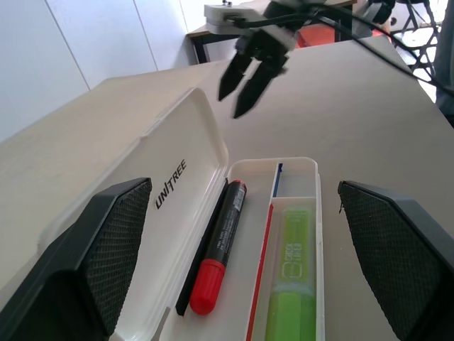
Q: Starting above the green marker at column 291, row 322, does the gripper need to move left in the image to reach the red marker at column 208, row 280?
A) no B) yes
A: B)
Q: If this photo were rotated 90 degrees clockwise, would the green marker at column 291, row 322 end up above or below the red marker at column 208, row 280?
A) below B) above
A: A)
